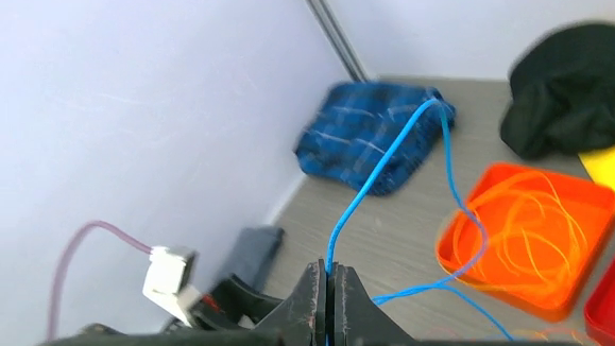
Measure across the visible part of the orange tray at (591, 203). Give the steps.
Actual size ≈ 19.5 cm
Edge pixels: (501, 298), (559, 173)
Size in the image = √((559 − 501)² + (298 − 173)²) = 138 px
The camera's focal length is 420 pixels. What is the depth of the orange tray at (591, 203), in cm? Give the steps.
Distance from the camera = focal length × actual size ÷ size in the image = 420 × 19.5 ÷ 138 = 59.3 cm
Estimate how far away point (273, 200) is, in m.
0.957
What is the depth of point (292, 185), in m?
0.943
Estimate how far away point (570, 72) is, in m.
0.595
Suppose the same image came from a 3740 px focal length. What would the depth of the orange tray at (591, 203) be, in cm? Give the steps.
Distance from the camera = focal length × actual size ÷ size in the image = 3740 × 19.5 ÷ 138 = 528.5 cm
